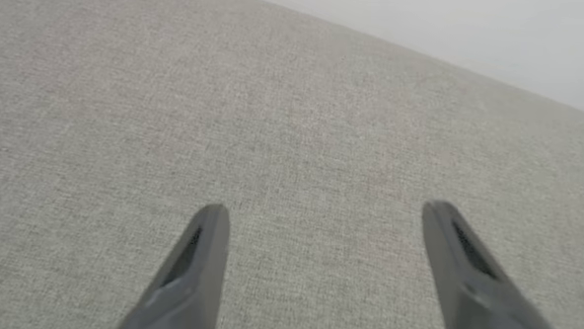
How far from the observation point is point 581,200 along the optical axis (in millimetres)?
303

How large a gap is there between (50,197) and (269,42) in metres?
0.205

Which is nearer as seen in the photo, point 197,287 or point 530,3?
point 197,287

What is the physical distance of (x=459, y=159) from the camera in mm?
303

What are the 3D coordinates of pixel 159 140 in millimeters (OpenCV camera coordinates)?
(-68, -13, 256)

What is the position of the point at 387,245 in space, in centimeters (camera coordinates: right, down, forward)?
(4.6, 3.9, 23.7)

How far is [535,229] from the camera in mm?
270

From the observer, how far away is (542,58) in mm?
626

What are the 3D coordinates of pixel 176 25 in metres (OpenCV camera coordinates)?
(-0.085, -0.103, 0.359)

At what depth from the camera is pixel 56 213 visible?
211mm

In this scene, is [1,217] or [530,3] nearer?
[1,217]

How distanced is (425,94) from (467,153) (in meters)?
0.073

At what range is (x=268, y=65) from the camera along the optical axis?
0.341 meters

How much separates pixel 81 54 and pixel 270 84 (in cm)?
11.7

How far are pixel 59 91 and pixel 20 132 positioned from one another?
0.127 feet

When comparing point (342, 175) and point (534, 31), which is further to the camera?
point (534, 31)

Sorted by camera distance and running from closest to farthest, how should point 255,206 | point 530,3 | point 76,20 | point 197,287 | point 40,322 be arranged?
point 197,287, point 40,322, point 255,206, point 76,20, point 530,3

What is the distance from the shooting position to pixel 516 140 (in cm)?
34.2

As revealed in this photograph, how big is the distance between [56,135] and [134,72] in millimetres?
70

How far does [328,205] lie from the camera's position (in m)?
0.248

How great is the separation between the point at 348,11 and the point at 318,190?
426mm

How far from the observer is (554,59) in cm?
62.3

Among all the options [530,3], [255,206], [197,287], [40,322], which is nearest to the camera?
[197,287]
